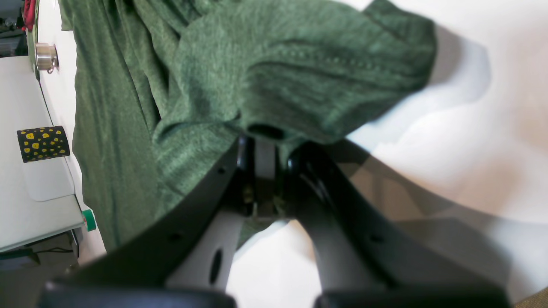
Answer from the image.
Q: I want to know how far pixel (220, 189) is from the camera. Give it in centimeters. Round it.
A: 8 cm
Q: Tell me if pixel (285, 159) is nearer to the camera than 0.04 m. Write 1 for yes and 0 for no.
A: 0
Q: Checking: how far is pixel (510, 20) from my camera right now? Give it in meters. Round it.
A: 0.07 m
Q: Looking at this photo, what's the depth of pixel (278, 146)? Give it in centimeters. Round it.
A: 9 cm
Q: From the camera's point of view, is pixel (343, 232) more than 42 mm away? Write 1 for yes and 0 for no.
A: 1
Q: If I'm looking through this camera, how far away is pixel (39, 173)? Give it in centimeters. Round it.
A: 64 cm
